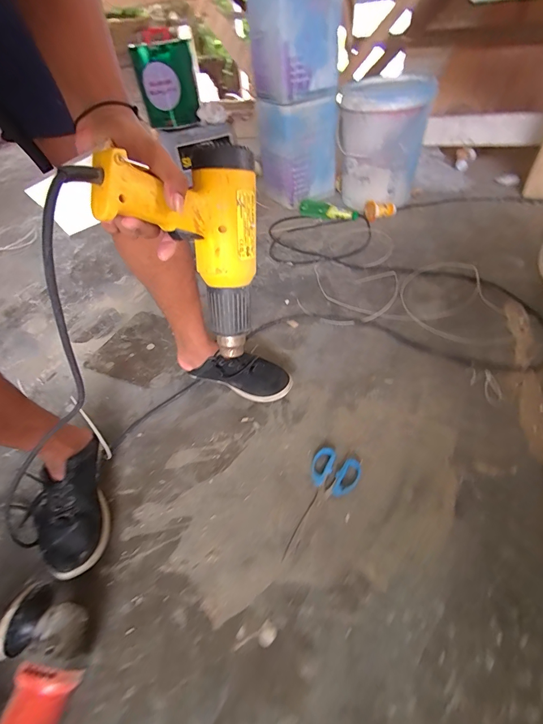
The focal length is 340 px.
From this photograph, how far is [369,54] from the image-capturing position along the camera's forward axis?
1.91 m

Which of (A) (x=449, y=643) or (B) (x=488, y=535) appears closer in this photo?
(A) (x=449, y=643)

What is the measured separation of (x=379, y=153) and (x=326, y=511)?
3.870 ft

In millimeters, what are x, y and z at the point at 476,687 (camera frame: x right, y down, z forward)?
(252, 400, 414)

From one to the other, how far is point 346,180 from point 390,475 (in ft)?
3.71

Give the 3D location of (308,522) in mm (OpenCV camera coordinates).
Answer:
(62, 267, 562)

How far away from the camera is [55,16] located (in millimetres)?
277

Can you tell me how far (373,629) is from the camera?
46.0 centimetres

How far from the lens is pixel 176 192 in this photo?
1.018 ft

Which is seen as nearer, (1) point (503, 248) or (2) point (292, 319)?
(2) point (292, 319)

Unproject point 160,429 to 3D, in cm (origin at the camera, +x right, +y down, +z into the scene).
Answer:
(-23.4, 14.2, 70.9)

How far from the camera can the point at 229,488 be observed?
61.8 cm

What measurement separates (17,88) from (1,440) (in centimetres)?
45.8

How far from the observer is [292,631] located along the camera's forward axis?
0.47 m

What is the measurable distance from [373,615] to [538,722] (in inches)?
7.74

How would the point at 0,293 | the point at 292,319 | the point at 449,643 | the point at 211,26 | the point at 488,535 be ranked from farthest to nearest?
the point at 211,26
the point at 0,293
the point at 292,319
the point at 488,535
the point at 449,643

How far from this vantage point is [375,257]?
111.6 centimetres

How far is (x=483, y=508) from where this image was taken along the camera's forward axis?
1.806 ft

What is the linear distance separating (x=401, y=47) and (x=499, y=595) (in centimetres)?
260.8

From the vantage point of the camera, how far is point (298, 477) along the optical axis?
24.14 inches

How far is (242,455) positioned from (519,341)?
69.9 cm

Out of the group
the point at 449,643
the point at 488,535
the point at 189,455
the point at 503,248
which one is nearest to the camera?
the point at 449,643
